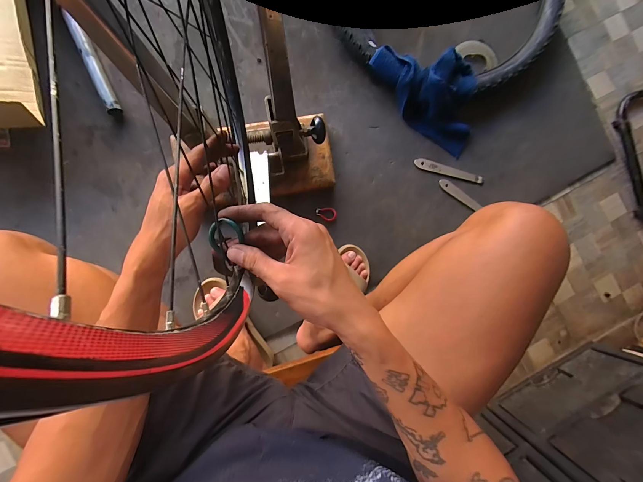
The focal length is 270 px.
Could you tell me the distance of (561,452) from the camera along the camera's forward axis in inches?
22.23

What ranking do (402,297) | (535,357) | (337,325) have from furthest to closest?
(535,357) > (402,297) > (337,325)

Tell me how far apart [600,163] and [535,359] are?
0.59 meters

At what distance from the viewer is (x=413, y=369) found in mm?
251

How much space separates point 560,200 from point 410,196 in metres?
0.45

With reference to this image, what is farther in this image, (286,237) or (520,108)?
(520,108)

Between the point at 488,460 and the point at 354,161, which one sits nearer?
the point at 488,460

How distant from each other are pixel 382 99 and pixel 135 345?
0.82 meters

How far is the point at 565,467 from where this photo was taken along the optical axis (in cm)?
53.7

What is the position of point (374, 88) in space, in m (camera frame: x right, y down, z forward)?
(0.146, -0.419, 0.754)

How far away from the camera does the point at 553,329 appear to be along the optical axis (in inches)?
30.93

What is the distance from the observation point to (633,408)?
579 mm

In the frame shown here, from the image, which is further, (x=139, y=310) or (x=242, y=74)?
(x=242, y=74)

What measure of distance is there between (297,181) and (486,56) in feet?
2.10

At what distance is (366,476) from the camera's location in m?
0.28

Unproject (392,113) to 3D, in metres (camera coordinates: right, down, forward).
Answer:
(0.192, -0.347, 0.746)

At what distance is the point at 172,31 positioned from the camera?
70.4 centimetres

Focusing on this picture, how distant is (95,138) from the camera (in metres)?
0.68

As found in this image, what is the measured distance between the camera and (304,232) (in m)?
0.24

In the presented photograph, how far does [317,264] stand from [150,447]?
12.29 inches

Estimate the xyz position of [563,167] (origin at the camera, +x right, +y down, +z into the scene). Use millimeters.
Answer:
(688, -209, 782)

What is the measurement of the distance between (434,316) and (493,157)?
2.036ft

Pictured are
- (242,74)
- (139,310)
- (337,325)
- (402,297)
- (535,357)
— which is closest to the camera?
(337,325)
